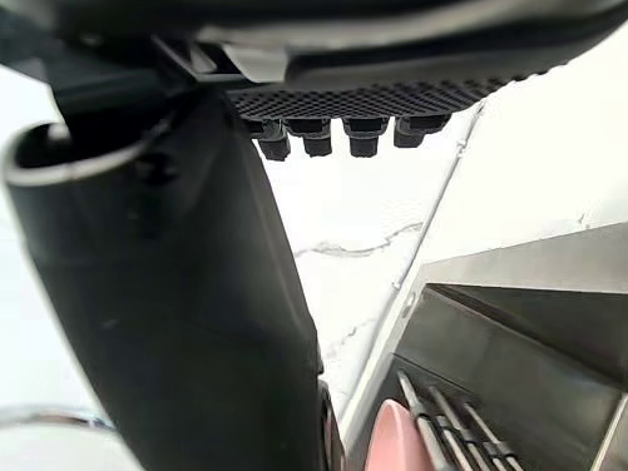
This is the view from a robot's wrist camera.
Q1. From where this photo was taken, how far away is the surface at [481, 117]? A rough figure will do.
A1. The depth of the surface at [481, 117] is 50cm.

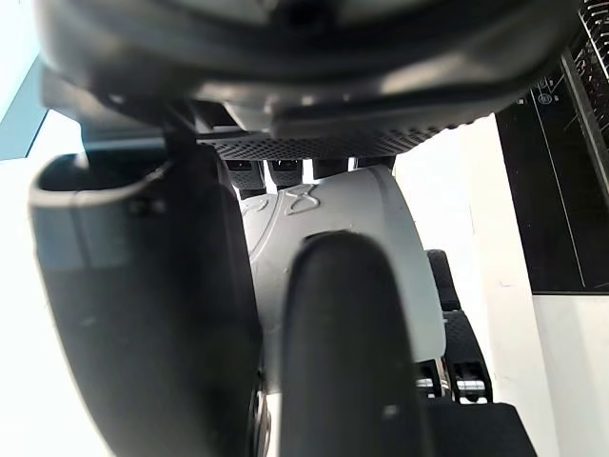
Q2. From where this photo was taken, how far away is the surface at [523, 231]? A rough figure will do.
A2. The depth of the surface at [523, 231] is 30cm.

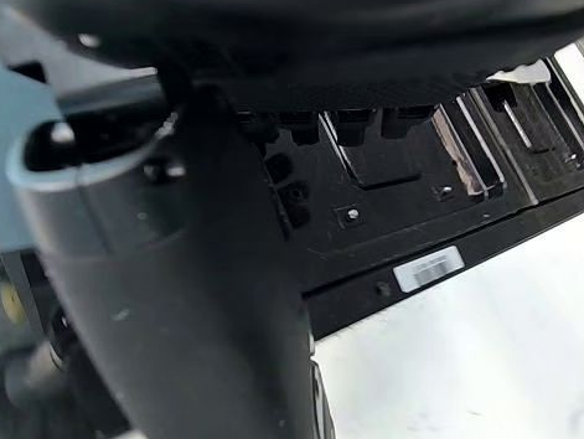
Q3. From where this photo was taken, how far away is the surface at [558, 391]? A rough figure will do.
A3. The depth of the surface at [558, 391] is 20cm.

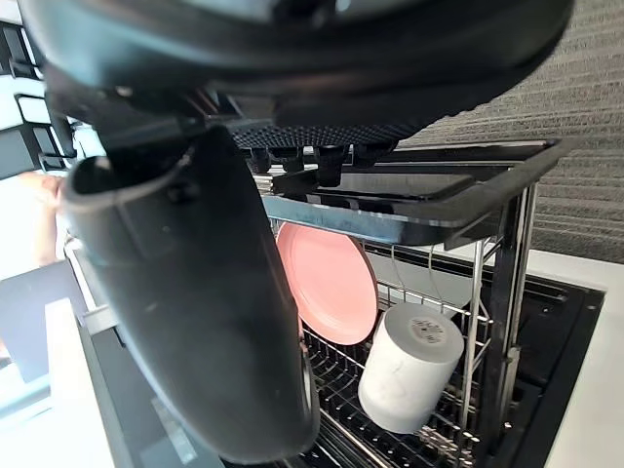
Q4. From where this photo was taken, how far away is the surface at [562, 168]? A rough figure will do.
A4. The depth of the surface at [562, 168] is 53cm.

